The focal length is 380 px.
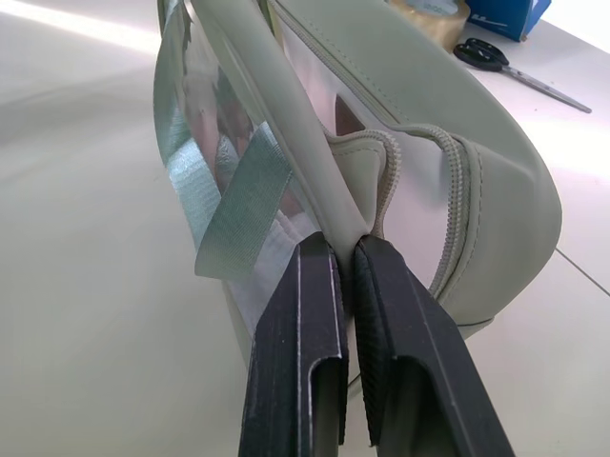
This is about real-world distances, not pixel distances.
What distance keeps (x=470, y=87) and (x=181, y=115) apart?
14.2 cm

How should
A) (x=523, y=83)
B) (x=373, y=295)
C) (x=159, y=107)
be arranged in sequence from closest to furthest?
(x=373, y=295)
(x=159, y=107)
(x=523, y=83)

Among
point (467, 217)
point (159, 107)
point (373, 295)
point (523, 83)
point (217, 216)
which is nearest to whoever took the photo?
point (373, 295)

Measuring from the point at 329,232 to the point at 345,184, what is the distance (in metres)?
0.01

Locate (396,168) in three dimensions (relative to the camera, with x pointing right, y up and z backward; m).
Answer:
(0.024, 0.015, -0.096)

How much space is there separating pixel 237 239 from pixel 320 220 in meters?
0.06

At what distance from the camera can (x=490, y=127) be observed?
0.383ft

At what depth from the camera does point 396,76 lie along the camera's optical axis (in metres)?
0.13

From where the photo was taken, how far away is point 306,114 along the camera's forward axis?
93 mm

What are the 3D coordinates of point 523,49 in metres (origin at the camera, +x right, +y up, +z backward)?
(0.317, 0.254, -0.532)

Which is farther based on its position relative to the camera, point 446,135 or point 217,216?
point 217,216

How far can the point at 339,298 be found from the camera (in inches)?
2.68

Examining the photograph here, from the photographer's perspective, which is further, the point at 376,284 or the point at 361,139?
the point at 361,139

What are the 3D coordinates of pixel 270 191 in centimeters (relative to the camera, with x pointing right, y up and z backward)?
(-0.9, 1.0, -11.1)

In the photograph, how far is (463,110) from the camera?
11.9 cm

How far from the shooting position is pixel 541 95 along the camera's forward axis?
0.45 m

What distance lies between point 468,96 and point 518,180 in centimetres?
3.5

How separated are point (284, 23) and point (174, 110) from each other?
77 millimetres

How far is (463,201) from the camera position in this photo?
0.311ft

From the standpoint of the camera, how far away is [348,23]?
0.14 metres

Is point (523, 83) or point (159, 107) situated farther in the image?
point (523, 83)

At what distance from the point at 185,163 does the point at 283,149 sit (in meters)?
0.12

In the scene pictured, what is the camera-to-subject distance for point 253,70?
98 millimetres
